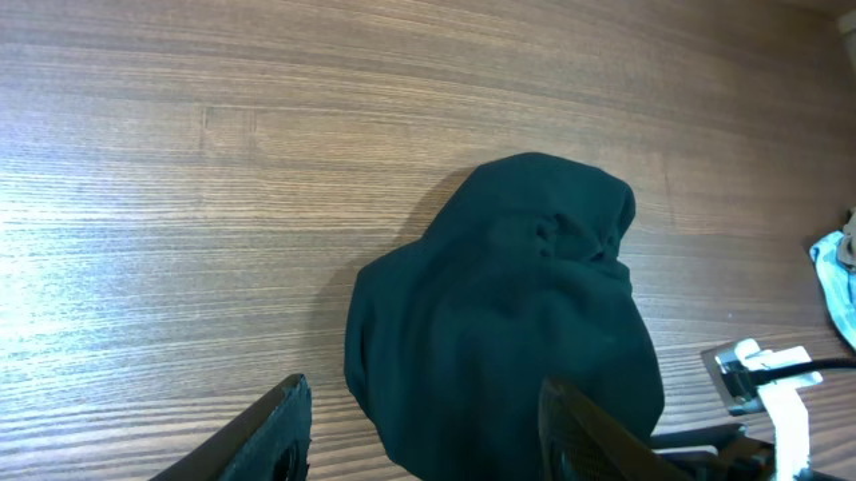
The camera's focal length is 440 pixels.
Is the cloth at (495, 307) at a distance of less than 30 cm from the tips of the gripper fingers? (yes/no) yes
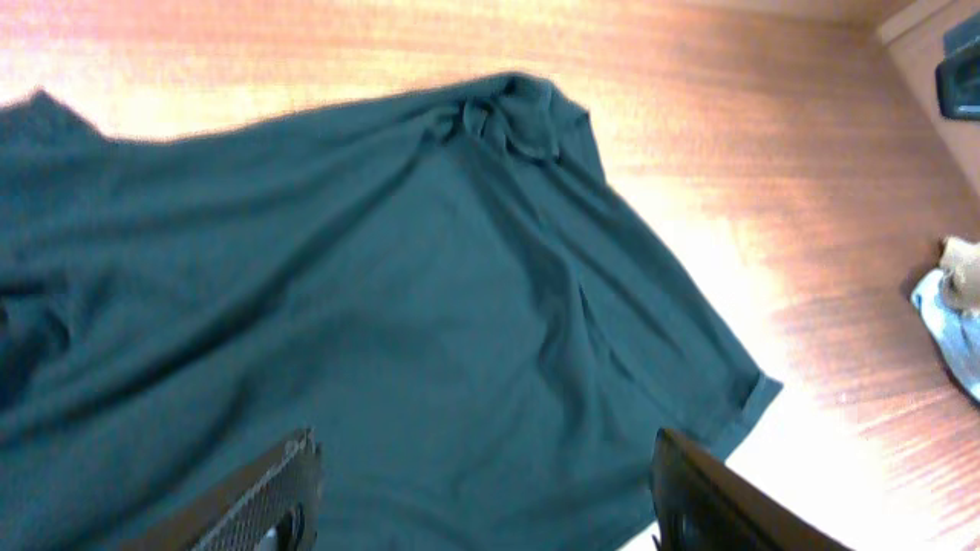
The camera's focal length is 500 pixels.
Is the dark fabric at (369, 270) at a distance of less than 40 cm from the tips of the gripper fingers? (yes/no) yes
